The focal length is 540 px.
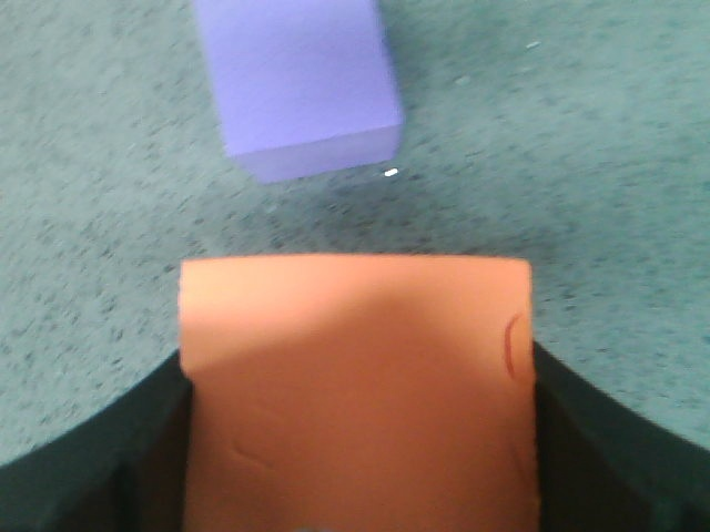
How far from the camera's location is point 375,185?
240mm

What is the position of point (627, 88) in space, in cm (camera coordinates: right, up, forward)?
(11.9, 6.7, 24.1)

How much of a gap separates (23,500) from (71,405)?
0.668 ft

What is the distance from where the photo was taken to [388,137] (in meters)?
0.20

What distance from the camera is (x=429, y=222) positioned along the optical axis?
0.24m

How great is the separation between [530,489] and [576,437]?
0.060 feet

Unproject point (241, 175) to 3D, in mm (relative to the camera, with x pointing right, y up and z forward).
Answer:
(-51, 29, 243)

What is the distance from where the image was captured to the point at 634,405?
23.3cm

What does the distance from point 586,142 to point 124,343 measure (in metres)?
0.22

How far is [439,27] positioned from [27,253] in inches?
8.22

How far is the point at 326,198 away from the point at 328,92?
66mm

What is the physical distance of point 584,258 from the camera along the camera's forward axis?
237 mm

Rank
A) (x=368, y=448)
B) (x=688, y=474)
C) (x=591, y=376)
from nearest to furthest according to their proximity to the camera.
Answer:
1. (x=688, y=474)
2. (x=368, y=448)
3. (x=591, y=376)

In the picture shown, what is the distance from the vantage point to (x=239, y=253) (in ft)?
0.79

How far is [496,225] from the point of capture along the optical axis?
0.24m

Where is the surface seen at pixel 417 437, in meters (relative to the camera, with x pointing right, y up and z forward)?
(0.010, -0.033, 0.091)

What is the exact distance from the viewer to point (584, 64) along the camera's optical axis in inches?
9.52

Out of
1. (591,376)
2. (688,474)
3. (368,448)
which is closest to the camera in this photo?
(688,474)

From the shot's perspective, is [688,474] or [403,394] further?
[403,394]

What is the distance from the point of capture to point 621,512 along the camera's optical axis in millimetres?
68

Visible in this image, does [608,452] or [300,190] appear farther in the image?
[300,190]

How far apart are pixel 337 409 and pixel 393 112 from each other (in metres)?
0.12

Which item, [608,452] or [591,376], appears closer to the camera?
[608,452]
